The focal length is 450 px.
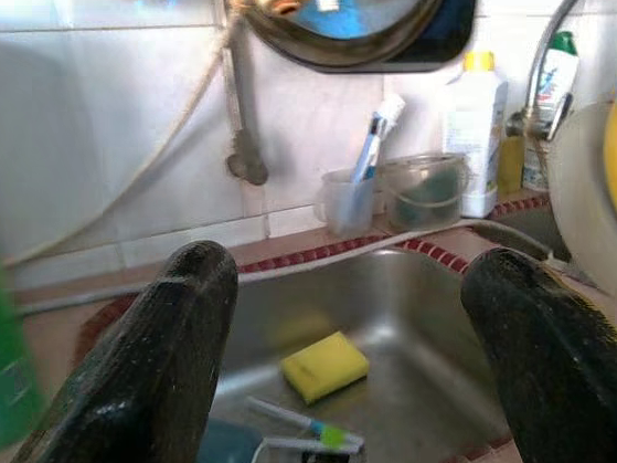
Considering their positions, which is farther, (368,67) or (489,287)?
(368,67)

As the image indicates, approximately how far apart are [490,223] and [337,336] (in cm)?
27.6

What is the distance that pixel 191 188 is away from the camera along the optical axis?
0.559 meters

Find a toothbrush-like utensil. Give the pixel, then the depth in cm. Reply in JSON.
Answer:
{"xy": [318, 427], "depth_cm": 50.0}

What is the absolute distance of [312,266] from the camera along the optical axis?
55.3cm

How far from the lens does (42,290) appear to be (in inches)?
19.92

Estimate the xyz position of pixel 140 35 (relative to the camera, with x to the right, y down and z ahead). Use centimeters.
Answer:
(-18.3, -21.3, 48.6)

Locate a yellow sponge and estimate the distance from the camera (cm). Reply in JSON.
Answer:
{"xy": [323, 366], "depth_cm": 55.7}

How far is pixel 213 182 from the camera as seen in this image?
22.36 inches

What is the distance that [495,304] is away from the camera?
0.088m

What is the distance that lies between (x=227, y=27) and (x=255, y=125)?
161 mm

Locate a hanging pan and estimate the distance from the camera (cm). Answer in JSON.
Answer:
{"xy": [353, 8], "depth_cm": 49.8}

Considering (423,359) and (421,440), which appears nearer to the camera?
(421,440)

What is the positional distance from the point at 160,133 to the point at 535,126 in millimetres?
566

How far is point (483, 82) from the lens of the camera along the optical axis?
587 mm

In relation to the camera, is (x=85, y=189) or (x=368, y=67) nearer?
(x=85, y=189)

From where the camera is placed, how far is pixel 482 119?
59.6cm

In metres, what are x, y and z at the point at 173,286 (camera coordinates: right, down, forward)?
(-0.023, 0.009, 0.076)

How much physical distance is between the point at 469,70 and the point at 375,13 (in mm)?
177

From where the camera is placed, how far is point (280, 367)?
1.888 feet
